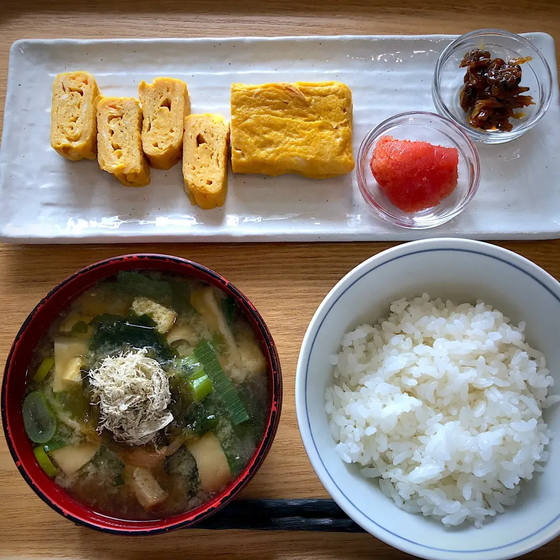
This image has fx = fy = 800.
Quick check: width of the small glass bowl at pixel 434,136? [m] 0.063
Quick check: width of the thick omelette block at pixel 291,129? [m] 0.060
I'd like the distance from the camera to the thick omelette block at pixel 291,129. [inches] 15.9
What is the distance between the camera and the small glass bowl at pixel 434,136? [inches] 16.7
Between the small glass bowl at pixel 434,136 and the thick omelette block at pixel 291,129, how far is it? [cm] 7.9
